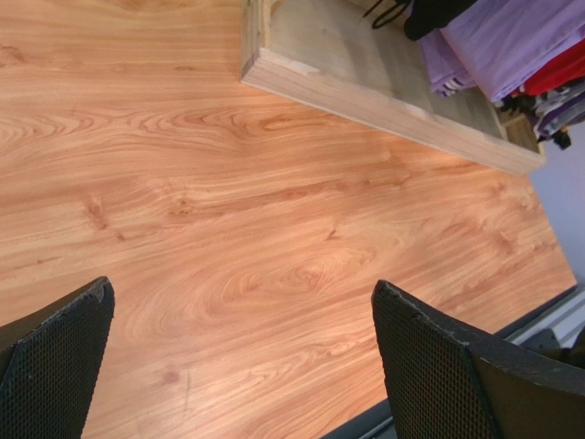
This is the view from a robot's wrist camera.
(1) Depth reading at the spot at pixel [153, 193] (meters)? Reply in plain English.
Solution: 0.452 m.
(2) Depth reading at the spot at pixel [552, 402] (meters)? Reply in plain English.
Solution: 0.066 m.
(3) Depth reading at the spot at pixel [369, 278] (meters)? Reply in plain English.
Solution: 0.578 m.
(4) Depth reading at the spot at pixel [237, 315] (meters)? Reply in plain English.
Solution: 0.461 m.
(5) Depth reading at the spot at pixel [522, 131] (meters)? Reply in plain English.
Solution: 0.851 m.
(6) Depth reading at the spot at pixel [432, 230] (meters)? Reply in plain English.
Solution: 0.677 m.
